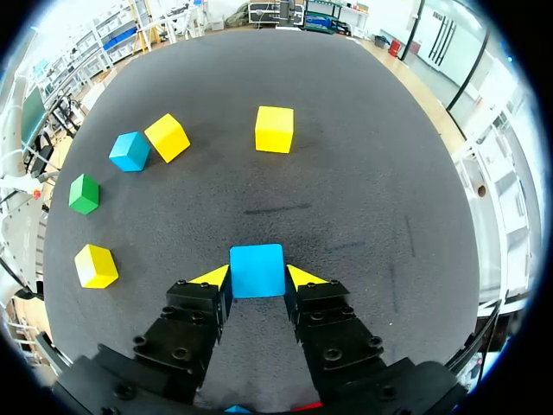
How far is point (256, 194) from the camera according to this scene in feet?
0.480

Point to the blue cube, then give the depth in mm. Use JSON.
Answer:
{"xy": [257, 271], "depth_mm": 97}

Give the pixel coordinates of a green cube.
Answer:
[83, 193]

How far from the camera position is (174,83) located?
21.6 cm

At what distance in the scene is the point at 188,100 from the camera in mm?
194

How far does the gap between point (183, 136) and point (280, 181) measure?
98 millimetres

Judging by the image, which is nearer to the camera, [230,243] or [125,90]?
[230,243]

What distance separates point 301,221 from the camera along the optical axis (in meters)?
0.138

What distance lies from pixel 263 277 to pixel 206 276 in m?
0.031

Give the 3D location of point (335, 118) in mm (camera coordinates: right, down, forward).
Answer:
(81, -95, 181)

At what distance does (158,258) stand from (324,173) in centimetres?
15.8

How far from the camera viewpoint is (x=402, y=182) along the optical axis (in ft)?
0.498

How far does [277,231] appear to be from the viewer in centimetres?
13.5

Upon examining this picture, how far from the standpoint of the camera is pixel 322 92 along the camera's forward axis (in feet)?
0.655

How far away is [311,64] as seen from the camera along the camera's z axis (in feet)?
0.763

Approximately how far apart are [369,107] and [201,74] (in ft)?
0.820

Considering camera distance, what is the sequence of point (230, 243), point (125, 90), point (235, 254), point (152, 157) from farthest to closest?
point (125, 90)
point (152, 157)
point (230, 243)
point (235, 254)

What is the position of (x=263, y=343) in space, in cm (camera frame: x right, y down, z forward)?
(0.0, 10.4, 10.3)

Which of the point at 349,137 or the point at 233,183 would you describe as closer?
the point at 233,183
